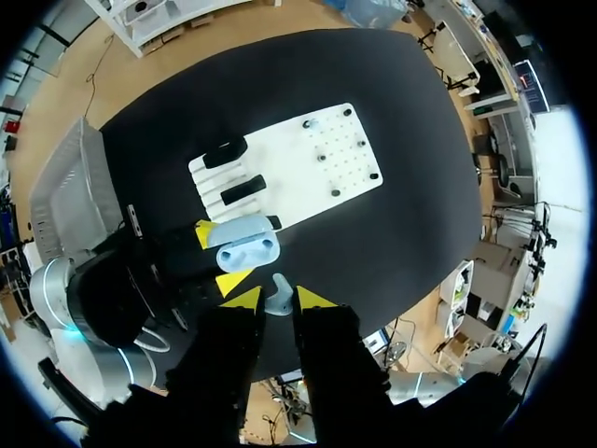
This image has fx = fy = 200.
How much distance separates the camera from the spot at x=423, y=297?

Approx. 38.7 centimetres.

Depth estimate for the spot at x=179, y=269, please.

Approx. 14.5 centimetres.

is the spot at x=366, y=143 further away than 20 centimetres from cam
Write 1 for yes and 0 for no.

1

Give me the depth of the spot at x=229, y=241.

Approx. 13.2 centimetres.

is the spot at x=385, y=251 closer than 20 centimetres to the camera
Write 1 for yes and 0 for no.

0

